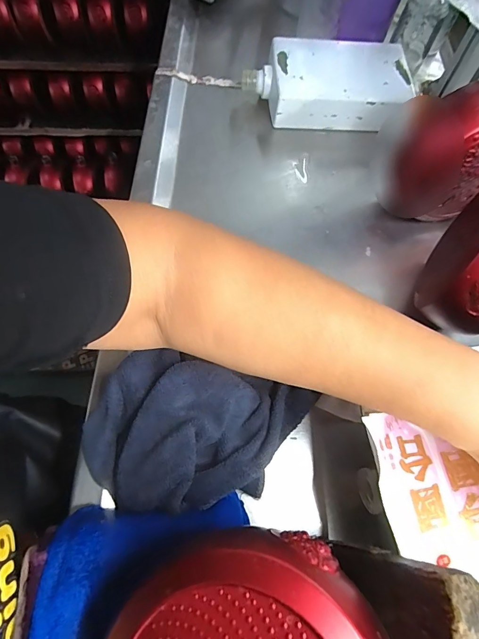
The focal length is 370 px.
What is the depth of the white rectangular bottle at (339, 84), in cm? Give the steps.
Opposite edges: (241, 81), (414, 87)
Actual size: about 22.2 cm
Size in the image = sqrt((414 - 241)^2 + (87 - 81)^2) = 173 px
Distance = focal length * actual size / size in the image = 370 * 22.2 / 173 = 47.5 cm
